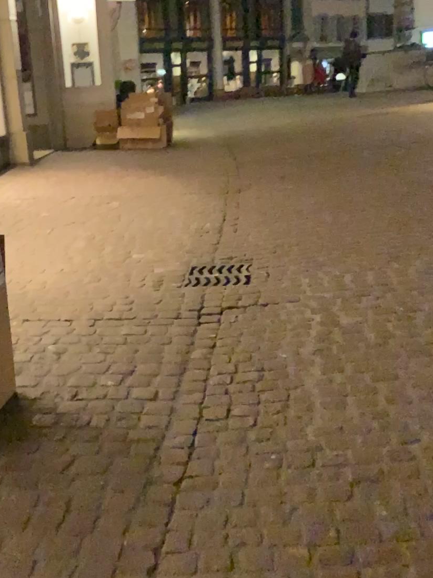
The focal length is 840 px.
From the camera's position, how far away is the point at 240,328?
376cm

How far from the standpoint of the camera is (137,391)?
319 cm

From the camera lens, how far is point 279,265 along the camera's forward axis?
468 cm

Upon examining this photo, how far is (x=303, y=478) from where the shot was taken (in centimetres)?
249

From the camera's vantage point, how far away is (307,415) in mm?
2895

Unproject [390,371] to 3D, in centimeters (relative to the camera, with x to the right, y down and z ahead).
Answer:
(65, 31, 316)

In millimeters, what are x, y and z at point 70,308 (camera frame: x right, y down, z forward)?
(-722, 97, 4132)

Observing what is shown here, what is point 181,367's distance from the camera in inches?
133

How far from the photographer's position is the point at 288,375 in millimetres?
3231

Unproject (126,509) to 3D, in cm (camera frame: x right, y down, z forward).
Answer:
(-26, 64, 241)

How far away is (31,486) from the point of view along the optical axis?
8.38ft

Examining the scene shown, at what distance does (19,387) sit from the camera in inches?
128
